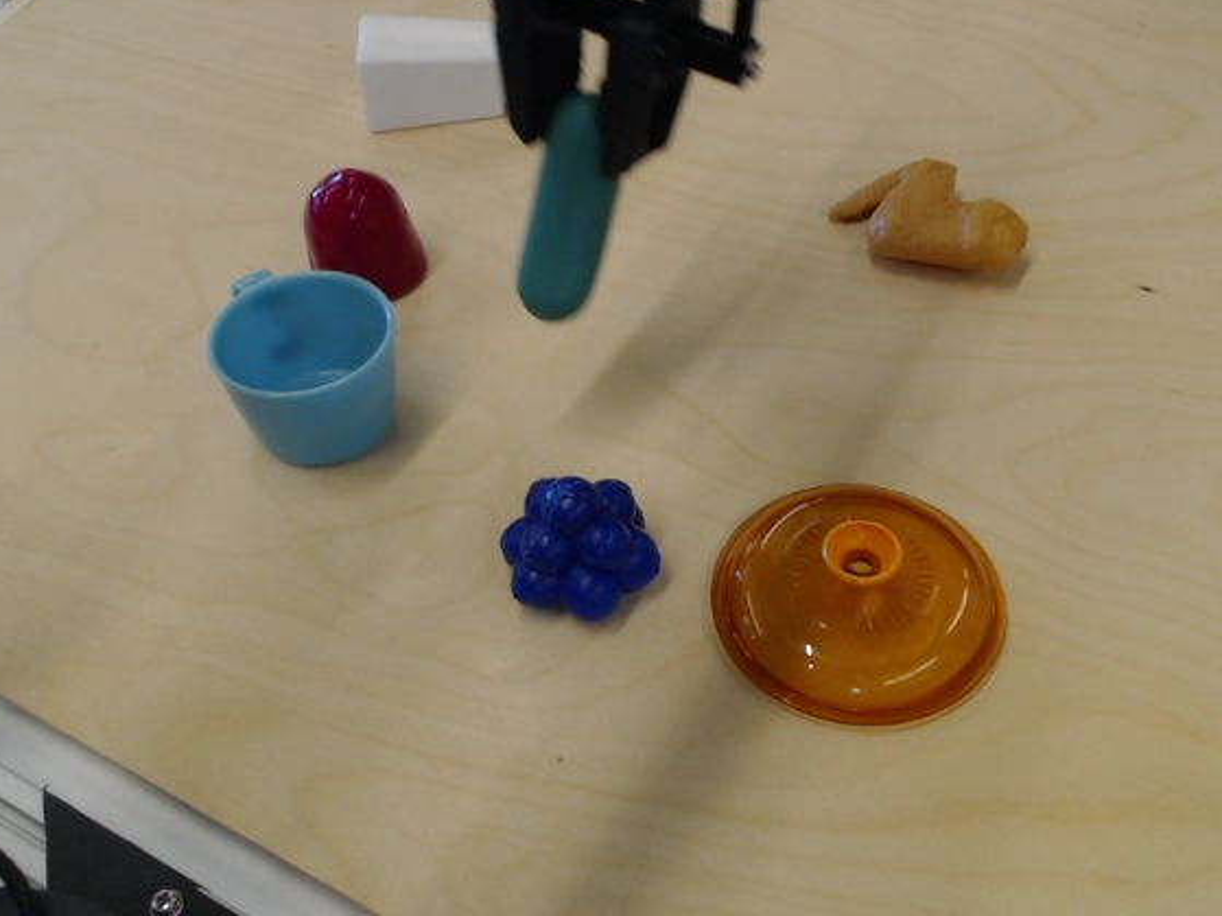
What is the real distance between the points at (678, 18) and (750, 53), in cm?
2.3
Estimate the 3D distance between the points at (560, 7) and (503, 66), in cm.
2.5
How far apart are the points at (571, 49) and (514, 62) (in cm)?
2.4
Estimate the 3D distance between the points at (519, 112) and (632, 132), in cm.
4.0
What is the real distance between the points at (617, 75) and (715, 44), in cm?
2.9
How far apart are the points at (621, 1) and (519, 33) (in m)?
0.03
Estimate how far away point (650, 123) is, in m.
0.39
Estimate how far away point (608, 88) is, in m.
0.37
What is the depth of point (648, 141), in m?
0.40
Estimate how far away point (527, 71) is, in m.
0.39
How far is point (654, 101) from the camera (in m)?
0.39
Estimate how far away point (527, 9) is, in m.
0.37
